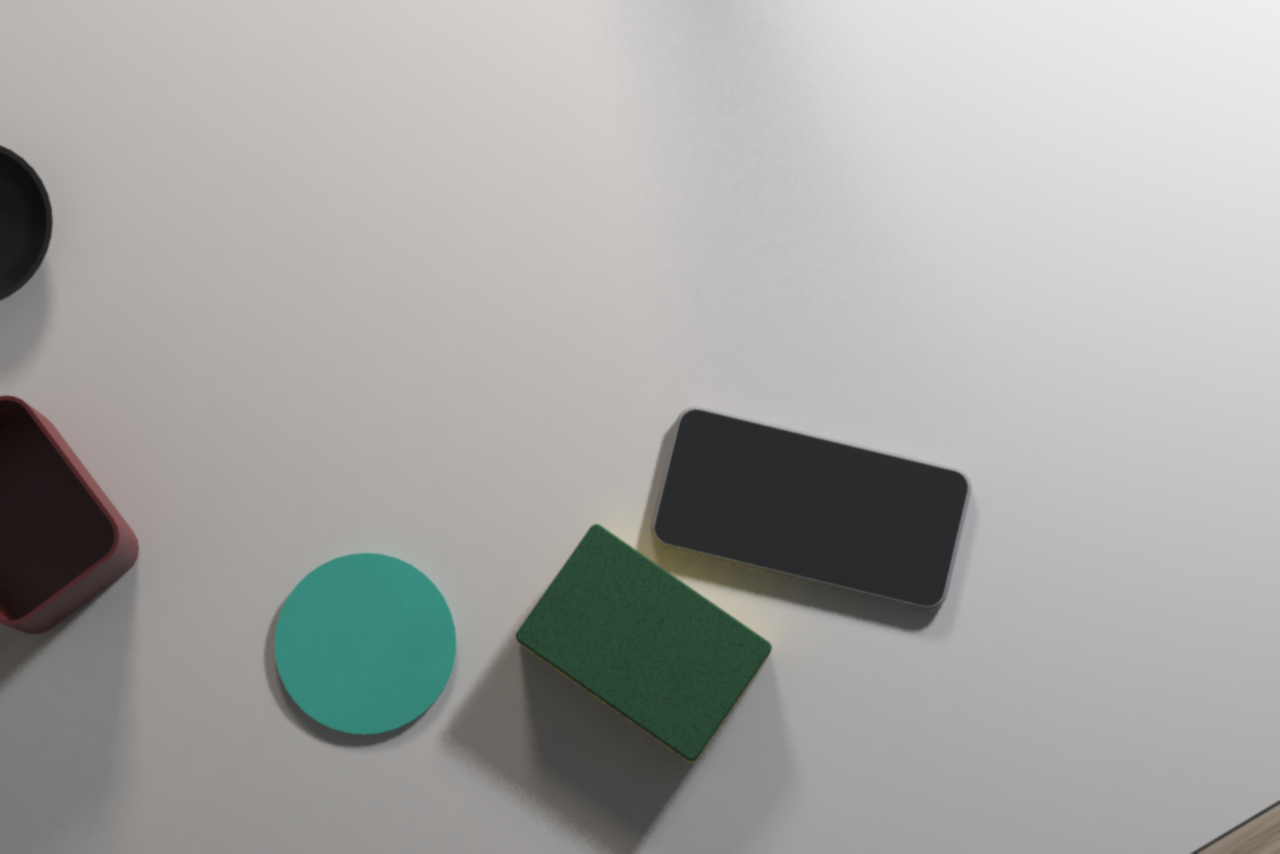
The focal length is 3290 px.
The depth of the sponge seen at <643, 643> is 160 cm.
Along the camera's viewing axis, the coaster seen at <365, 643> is 163 cm out.
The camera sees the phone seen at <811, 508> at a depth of 163 cm.
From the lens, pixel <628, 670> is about 160 cm away.
